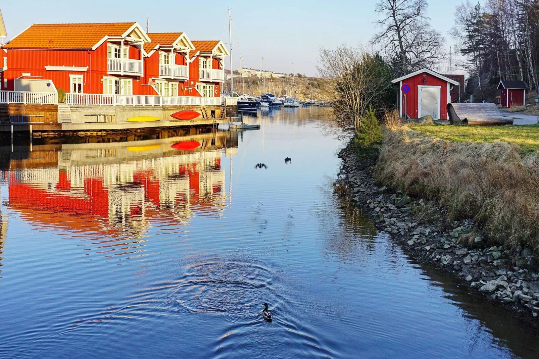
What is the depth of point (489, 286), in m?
11.156
